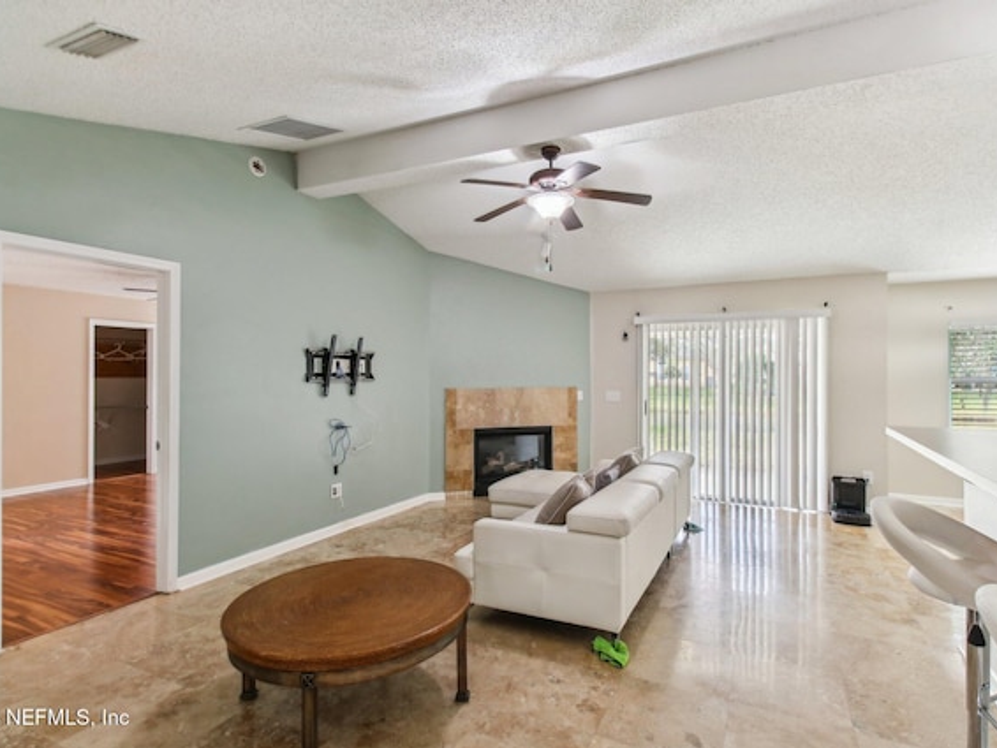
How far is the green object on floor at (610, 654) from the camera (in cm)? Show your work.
Opposite edges: (592, 641), (629, 660)
Physical size: about 19.4 cm
Size in the image = sqrt((629 - 592)^2 + (660 - 641)^2) = 42 px
Focal length: about 530 px
Depth = focal length * physical size / size in the image = 530 * 19.4 / 42 = 244.8 cm
